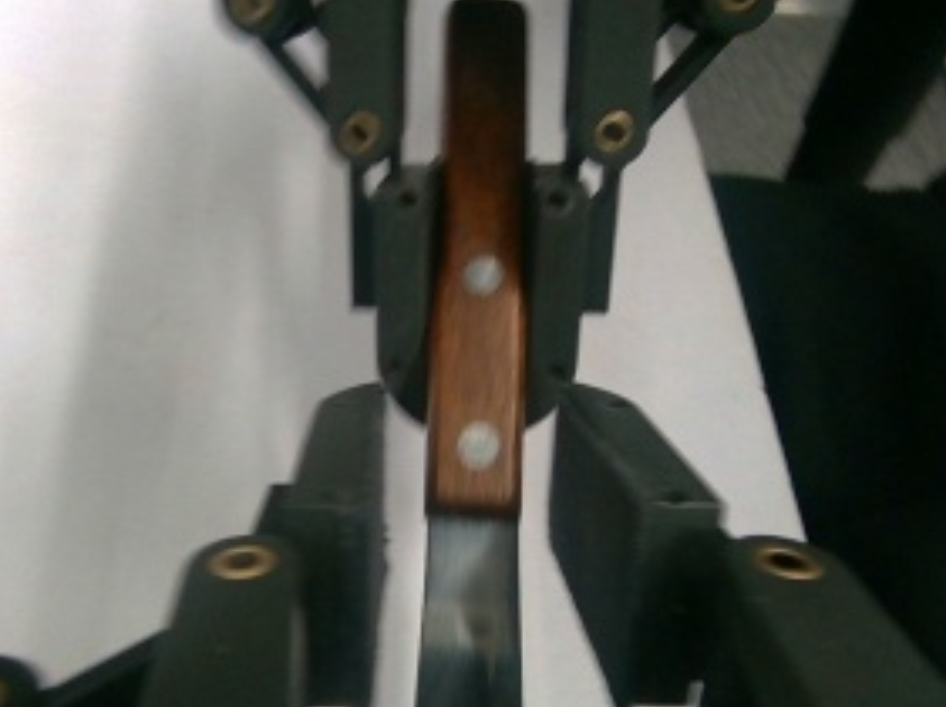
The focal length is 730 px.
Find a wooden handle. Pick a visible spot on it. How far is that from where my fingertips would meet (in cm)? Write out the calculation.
Where the fingertips would meet: at (470, 438), depth ≈ 11.2 cm
Wooden handle: at (479, 331), depth ≈ 9.3 cm
Forward = object depth - fingertip depth = 9.3 - 11.2 = -1.9 cm
Right of the fingertips ≈ -0.1 cm
Down from the fingertips ≈ -1.5 cm
Straight-line distance = √(forward² + right² + down²) = √((-1.9)² + (-0.1)² + (-1.5)²) = 2.4 cm
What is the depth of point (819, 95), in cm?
40.9
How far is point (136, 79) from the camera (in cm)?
22.0
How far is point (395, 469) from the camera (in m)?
0.173
